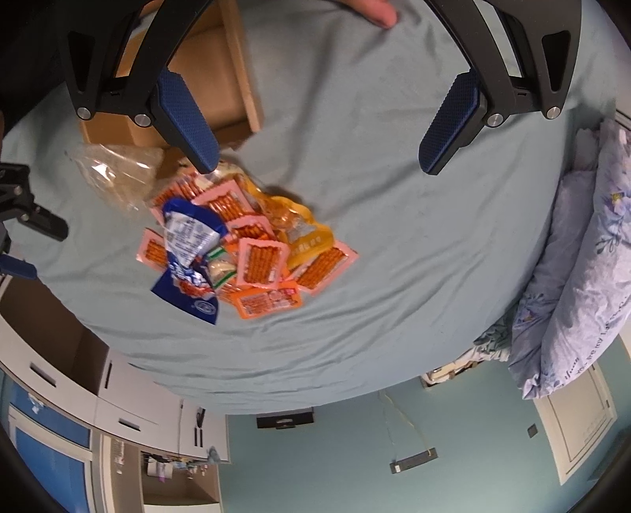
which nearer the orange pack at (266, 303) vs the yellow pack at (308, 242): The yellow pack.
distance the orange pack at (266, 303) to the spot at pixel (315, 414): 63 inches.
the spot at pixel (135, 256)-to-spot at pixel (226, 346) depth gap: 7 inches.
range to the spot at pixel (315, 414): 58 inches.
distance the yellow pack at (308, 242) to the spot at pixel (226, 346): 13 inches.
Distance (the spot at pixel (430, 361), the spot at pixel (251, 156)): 34 inches.
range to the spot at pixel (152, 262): 12 inches.
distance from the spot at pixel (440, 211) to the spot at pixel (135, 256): 18 inches.
